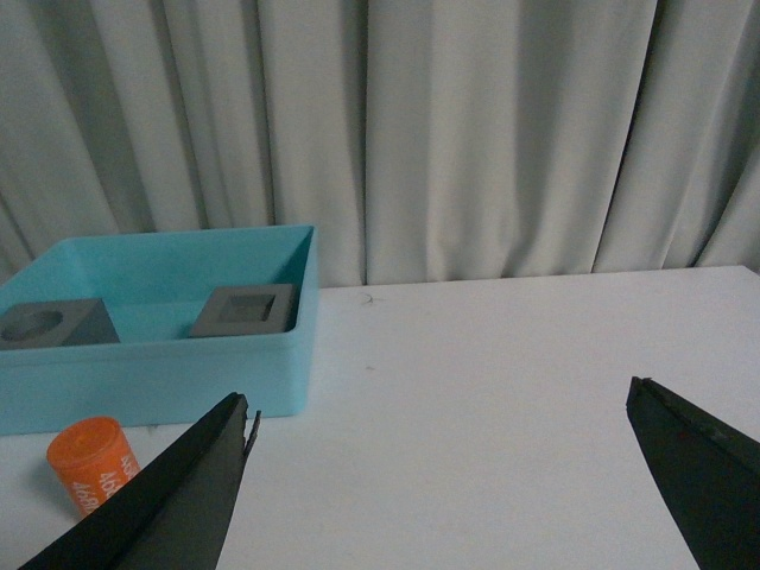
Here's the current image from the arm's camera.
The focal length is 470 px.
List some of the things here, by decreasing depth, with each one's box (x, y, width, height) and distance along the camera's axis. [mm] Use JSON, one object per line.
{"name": "gray foam block", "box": [189, 284, 107, 53], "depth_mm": 480}
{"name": "gray foam block", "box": [0, 298, 119, 52], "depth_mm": 453}
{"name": "orange pill bottle", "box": [46, 417, 94, 100], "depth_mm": 316}

